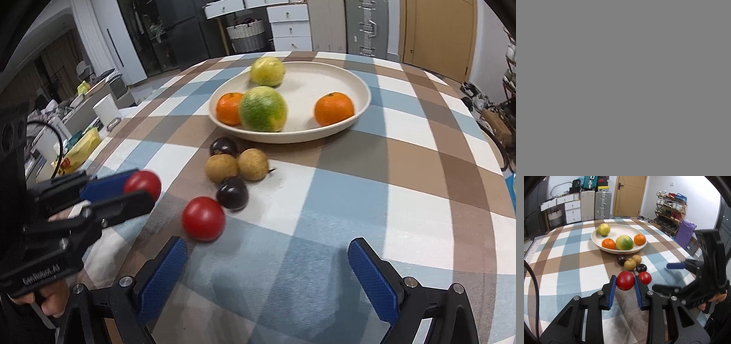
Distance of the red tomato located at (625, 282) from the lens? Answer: 100 mm
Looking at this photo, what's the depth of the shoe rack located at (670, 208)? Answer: 1271 mm
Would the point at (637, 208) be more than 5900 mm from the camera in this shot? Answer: no
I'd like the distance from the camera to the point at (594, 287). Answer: 166 mm
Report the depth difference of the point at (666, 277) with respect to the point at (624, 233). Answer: -144 mm
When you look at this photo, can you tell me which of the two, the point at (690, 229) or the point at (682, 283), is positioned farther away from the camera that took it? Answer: the point at (690, 229)
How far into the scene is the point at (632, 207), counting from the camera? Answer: 2260 mm
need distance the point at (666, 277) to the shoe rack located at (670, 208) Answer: 1748 mm
